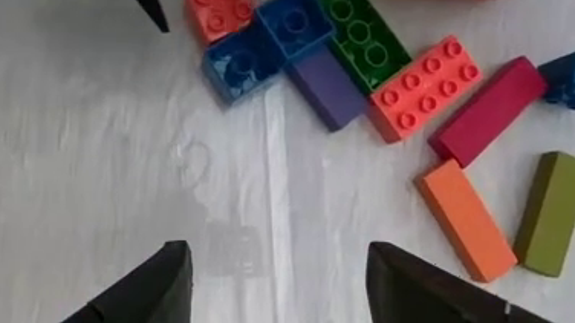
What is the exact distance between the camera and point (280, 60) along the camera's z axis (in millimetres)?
273

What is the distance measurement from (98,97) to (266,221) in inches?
4.71

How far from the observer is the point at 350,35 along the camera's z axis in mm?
292

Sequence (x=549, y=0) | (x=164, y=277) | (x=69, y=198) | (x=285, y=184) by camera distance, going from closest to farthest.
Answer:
(x=164, y=277) < (x=69, y=198) < (x=285, y=184) < (x=549, y=0)

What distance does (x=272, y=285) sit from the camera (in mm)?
287

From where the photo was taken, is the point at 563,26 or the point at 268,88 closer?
the point at 268,88

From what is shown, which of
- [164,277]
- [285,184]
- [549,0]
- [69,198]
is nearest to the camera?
[164,277]

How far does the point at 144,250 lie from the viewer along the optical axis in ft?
0.891

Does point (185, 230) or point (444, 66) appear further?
point (444, 66)

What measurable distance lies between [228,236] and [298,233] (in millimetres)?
41

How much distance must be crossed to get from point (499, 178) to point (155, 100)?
0.710 ft

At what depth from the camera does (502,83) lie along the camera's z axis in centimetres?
31.9

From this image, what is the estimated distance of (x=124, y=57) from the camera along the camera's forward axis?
0.925ft

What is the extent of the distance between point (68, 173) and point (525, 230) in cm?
27.4

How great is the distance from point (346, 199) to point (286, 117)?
0.198 feet

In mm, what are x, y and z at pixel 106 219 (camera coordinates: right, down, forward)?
(-101, 32, 269)

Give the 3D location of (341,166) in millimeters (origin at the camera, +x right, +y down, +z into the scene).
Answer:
(31, 3, 305)

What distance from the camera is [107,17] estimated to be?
0.927 feet

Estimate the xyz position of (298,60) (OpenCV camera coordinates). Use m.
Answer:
(0.005, -0.056, 0.283)

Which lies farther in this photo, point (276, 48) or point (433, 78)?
point (433, 78)

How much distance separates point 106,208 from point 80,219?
15 millimetres

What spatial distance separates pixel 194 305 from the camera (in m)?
0.275

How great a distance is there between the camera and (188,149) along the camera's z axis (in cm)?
28.5
